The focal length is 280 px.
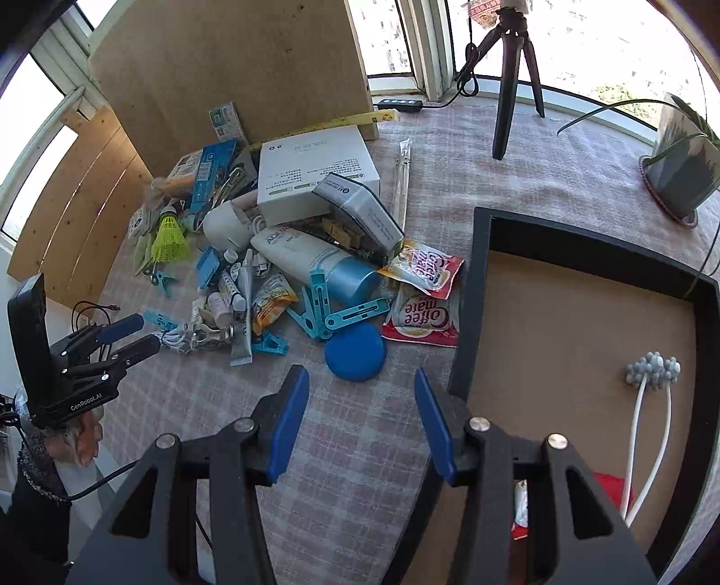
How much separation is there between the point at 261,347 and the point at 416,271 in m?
0.149

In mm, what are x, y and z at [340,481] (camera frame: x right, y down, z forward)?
(-17, 147, 189)

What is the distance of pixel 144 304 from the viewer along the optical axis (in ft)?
1.089

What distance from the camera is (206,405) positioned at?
0.800 feet

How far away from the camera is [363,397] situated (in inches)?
8.32

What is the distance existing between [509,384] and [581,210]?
20.2cm

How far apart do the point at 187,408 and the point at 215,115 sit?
41.4 centimetres

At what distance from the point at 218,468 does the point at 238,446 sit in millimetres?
11

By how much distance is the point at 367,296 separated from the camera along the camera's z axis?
233mm

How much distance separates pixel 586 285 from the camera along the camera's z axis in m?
0.188

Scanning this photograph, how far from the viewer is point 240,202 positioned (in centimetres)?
31.6

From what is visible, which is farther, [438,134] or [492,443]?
[438,134]

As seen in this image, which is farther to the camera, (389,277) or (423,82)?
(423,82)

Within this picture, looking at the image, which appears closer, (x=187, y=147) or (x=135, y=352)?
(x=135, y=352)

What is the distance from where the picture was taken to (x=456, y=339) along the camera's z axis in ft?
0.686

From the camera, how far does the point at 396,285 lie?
0.223 m

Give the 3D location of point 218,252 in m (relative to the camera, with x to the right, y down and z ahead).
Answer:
(-0.167, -0.056, 0.290)
